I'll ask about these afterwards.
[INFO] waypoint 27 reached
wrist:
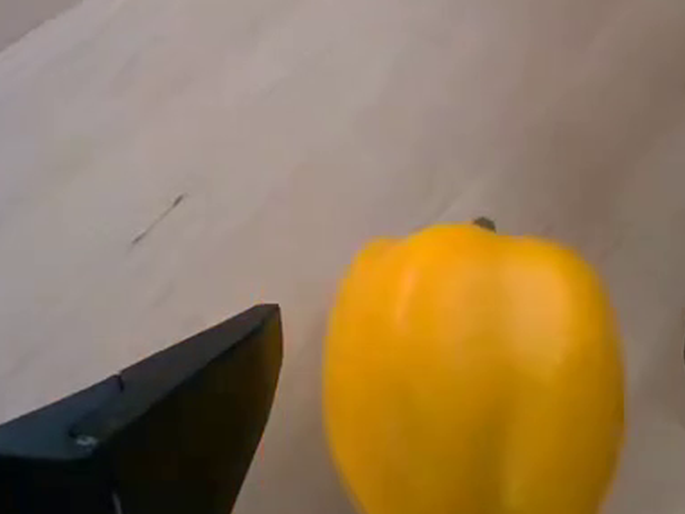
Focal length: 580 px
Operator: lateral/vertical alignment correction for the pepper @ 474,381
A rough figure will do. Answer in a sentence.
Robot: I'd say 0 cm to the right and 2 cm down.
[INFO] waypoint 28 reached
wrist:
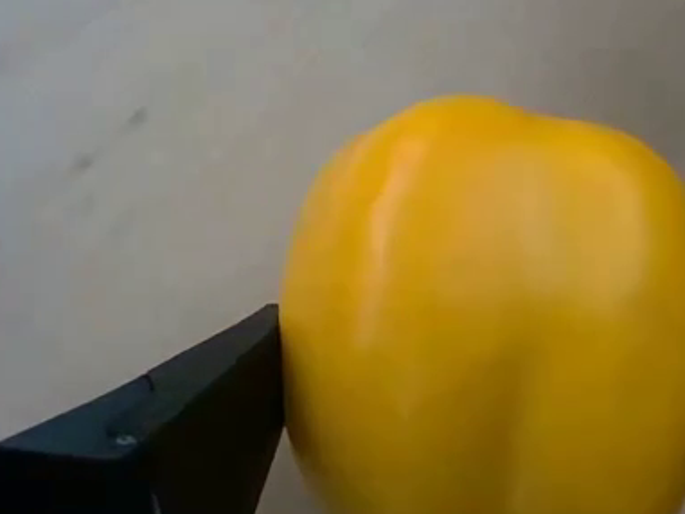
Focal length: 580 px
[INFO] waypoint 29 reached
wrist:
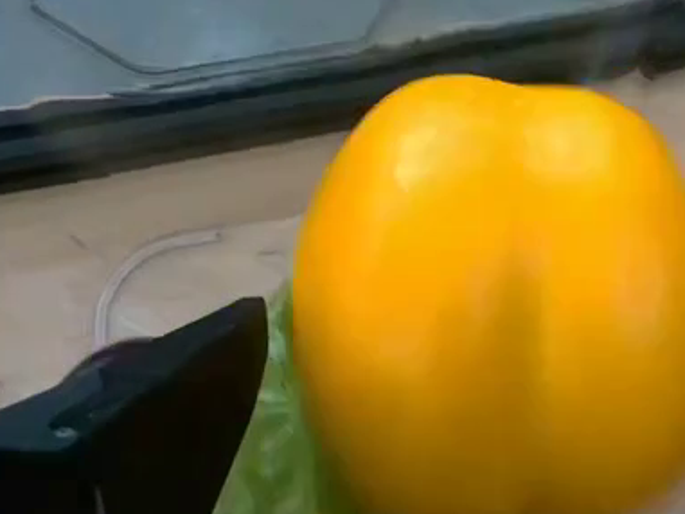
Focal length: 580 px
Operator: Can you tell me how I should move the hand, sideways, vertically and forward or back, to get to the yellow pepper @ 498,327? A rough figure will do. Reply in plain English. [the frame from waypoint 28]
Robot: Should be 0 cm to the right, 2 cm up and 3 cm back.
